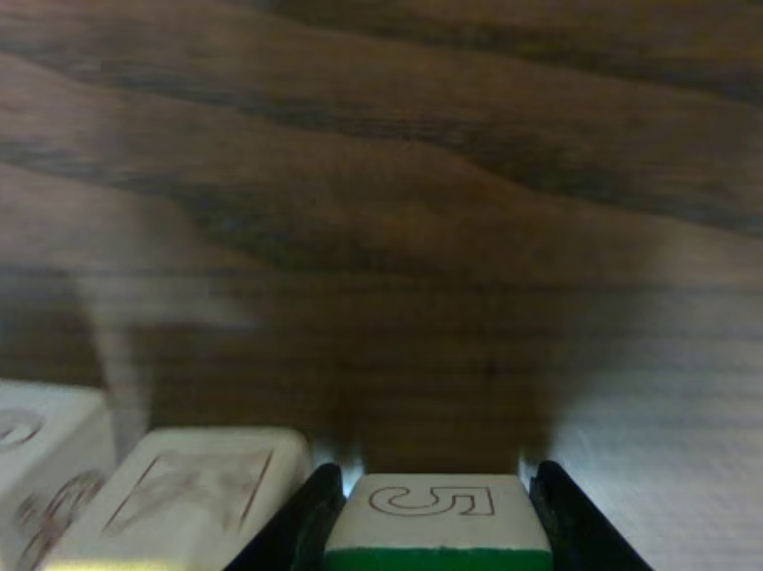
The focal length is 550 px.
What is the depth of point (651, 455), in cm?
9.9
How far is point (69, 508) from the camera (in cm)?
8.5
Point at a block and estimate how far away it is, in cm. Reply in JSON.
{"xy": [436, 536], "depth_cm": 7.4}
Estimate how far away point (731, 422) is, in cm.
9.6
